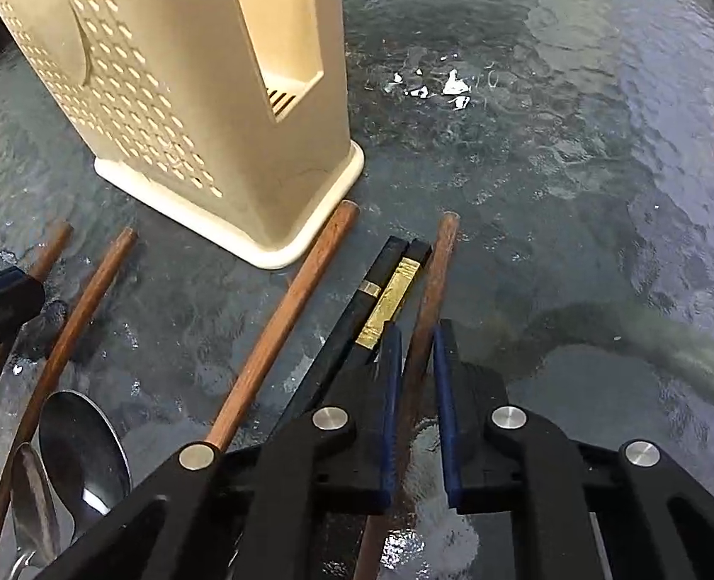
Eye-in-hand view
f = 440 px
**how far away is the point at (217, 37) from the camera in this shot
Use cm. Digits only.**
8

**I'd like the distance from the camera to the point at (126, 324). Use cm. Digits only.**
15

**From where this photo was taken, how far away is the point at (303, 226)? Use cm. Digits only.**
15

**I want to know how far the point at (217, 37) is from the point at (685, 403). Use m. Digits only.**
0.17

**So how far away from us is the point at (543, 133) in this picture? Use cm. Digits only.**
17

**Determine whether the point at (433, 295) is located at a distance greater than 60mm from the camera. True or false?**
True

